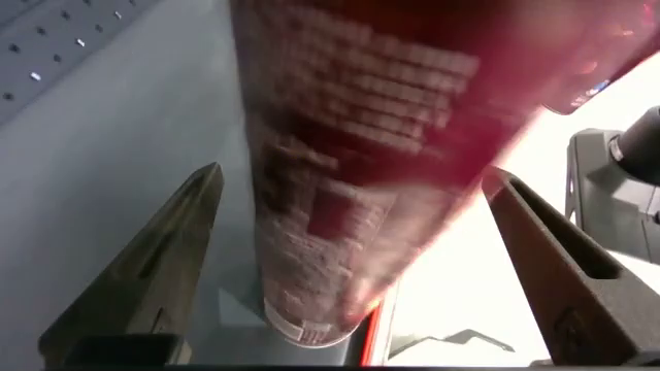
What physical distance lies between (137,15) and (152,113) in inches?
6.06

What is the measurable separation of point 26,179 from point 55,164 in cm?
2.0

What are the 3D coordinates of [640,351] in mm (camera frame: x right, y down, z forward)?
(58, 30, 63)

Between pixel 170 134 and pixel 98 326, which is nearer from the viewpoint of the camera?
pixel 98 326

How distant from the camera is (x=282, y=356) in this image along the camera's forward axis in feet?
0.635

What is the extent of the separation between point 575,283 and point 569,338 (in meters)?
0.014

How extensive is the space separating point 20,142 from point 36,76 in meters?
0.063

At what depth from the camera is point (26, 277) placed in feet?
0.664

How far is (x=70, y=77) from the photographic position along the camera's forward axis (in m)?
0.300

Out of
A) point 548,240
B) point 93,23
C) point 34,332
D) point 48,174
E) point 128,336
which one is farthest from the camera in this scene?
point 93,23

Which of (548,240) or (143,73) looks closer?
(548,240)

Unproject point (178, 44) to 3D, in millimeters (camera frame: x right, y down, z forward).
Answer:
(-154, -150, 342)

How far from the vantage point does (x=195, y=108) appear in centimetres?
29.4

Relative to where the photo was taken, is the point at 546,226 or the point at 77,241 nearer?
the point at 546,226

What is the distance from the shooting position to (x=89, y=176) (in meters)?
0.243

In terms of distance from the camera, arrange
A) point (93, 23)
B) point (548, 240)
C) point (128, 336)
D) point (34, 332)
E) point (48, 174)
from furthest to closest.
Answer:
point (93, 23), point (48, 174), point (34, 332), point (548, 240), point (128, 336)

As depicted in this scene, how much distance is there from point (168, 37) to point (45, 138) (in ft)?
0.516

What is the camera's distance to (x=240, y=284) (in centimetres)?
21.3

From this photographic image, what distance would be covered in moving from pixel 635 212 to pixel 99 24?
61.6 centimetres

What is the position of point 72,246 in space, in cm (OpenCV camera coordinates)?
(-16.5, 3.5, 21.5)

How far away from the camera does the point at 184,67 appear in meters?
0.323

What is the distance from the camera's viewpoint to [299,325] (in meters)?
0.155

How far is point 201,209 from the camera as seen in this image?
0.338ft
